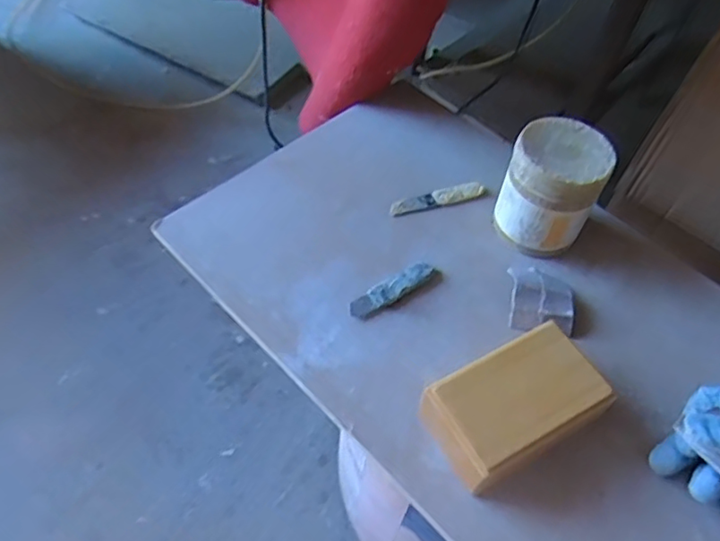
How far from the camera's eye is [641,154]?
70.7cm

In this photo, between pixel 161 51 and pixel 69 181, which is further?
pixel 161 51

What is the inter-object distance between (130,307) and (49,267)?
0.180 meters

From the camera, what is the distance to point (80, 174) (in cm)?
113.2

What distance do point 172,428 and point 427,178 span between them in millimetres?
525

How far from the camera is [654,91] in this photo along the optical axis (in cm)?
127.4

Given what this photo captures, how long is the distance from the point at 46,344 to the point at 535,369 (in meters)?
0.802

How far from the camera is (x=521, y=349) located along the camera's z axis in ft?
1.467

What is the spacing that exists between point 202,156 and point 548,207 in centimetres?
84.5

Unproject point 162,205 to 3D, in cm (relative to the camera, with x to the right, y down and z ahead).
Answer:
(-37.0, -12.2, 110.2)

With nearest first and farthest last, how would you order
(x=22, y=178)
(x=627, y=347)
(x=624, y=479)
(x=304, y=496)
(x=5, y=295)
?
1. (x=624, y=479)
2. (x=627, y=347)
3. (x=304, y=496)
4. (x=5, y=295)
5. (x=22, y=178)

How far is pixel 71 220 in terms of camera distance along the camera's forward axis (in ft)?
3.566

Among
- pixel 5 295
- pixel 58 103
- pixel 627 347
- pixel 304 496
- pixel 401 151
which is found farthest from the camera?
pixel 58 103

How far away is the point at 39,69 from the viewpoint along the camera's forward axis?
131.1 cm

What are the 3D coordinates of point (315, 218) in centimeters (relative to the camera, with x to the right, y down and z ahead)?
(-4.5, -5.3, 59.3)

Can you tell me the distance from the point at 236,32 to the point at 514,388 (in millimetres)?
1194

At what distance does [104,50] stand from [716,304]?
1.384 m

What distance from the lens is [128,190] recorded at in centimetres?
111.6

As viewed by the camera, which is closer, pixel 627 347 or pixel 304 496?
pixel 627 347

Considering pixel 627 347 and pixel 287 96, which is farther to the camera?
pixel 287 96

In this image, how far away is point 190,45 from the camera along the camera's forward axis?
1.380m

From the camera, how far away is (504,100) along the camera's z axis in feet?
3.532

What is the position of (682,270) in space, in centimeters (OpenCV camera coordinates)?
(31.6, 0.0, 57.5)
